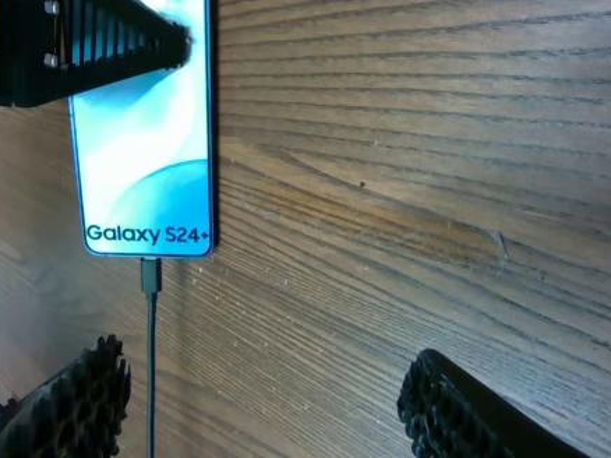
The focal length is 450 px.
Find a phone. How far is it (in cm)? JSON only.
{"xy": [142, 117], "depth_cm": 24.3}
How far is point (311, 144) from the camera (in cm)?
21.4
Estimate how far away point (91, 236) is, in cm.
26.5
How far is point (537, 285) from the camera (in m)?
0.166
